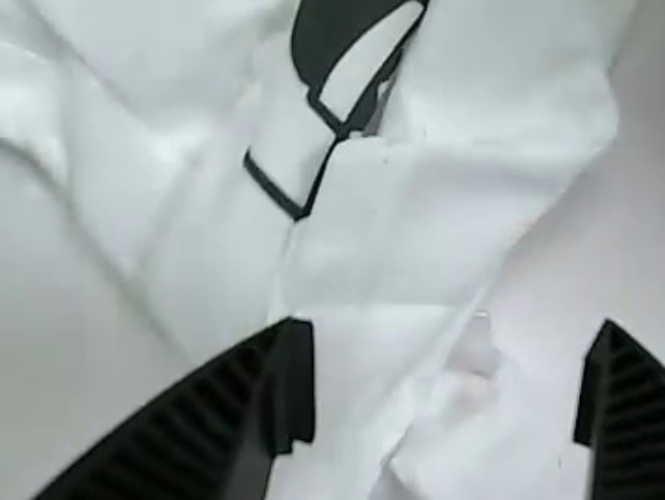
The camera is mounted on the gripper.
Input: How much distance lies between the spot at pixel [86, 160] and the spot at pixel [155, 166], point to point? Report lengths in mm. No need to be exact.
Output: approx. 20 mm
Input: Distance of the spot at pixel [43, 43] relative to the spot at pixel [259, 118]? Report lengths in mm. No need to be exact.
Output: approx. 65 mm
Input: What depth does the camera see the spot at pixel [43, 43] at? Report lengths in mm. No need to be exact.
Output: approx. 238 mm
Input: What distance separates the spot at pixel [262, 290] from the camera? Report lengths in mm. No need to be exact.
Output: approx. 240 mm
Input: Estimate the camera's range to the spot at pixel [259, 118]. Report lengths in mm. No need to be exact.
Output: approx. 230 mm
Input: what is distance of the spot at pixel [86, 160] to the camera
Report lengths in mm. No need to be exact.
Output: approx. 242 mm
